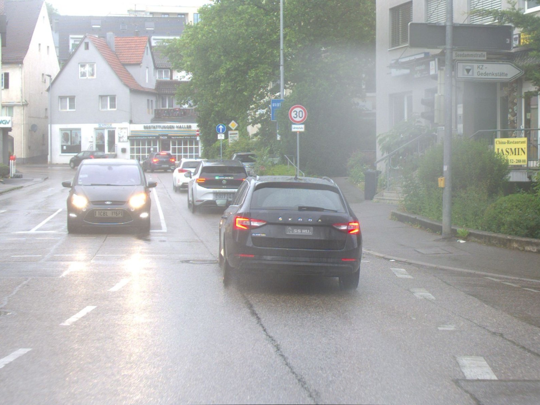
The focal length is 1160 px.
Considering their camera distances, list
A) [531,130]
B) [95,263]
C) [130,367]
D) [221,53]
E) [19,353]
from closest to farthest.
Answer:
[130,367] < [19,353] < [95,263] < [531,130] < [221,53]

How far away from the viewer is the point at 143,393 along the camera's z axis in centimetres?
800

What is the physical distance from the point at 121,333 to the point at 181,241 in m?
11.6

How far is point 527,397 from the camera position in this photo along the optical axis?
27.2ft

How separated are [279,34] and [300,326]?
131ft

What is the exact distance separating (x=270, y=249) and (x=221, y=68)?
38.9 m

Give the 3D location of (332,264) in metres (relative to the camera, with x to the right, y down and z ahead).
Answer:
(0.75, 0.74, 13.98)

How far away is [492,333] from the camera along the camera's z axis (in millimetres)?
11690

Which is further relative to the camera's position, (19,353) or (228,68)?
(228,68)

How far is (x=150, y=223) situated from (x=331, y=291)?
11.3 meters

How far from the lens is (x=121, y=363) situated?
360 inches

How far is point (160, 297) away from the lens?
45.2 feet

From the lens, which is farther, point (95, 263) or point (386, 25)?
point (386, 25)

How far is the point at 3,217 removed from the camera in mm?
29850

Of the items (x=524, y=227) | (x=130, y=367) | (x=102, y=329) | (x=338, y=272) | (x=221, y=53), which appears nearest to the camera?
(x=130, y=367)

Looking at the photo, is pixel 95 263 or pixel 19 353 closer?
pixel 19 353

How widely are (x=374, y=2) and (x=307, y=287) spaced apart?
3929 centimetres

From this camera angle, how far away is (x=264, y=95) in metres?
59.7

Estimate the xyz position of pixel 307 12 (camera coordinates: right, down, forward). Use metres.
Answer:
(1.70, -8.43, 51.64)

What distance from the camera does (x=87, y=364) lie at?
9.15 meters

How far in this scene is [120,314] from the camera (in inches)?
476

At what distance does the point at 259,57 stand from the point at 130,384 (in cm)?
4251

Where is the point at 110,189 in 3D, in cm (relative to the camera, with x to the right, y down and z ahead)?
(-345, -28, 2510)
